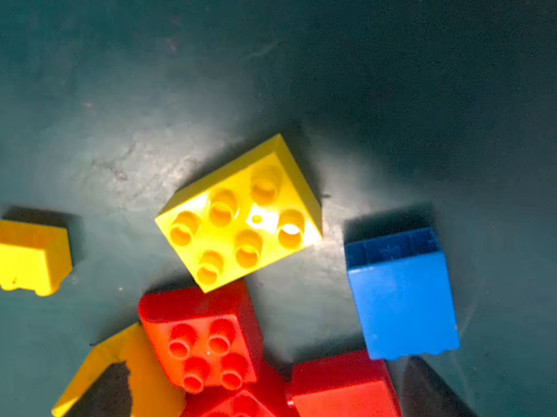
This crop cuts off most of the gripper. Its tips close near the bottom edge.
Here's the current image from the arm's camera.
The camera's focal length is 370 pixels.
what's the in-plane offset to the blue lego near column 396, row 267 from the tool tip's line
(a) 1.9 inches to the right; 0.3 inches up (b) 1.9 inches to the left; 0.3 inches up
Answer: a
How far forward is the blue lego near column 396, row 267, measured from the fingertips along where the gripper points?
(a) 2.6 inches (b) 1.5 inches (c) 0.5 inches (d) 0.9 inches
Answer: b
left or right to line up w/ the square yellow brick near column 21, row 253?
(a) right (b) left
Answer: b
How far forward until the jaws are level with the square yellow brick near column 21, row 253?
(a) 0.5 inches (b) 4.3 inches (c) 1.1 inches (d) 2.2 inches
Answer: d
